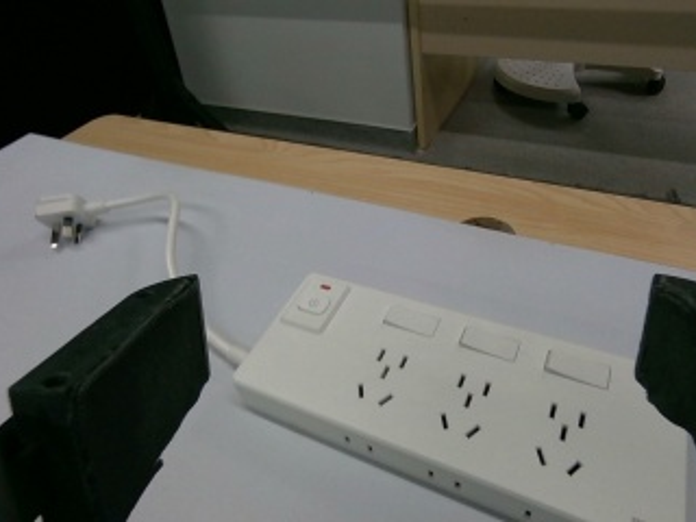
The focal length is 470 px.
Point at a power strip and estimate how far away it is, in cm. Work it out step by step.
Pixel: (494, 409)
Opposite edges: (252, 352), (687, 471)
Span in pixels = √((687 − 252)² + (471 − 352)²) = 451 px
Physical span ≈ 21.1 cm
Depth = focal length × physical span ÷ span in pixels = 470 × 21.1 ÷ 451 = 22.0 cm
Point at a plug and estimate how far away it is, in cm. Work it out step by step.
Pixel: (68, 216)
Opposite edges: (47, 224), (101, 209)
Span in pixels = √((101 − 47)² + (224 − 209)²) = 56 px
Physical span ≈ 4.4 cm
Depth = focal length × physical span ÷ span in pixels = 470 × 4.4 ÷ 56 = 36.9 cm
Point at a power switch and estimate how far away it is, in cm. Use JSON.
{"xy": [320, 296], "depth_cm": 28.4}
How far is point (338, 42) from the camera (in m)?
1.447
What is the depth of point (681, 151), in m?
1.530
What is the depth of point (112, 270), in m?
0.363
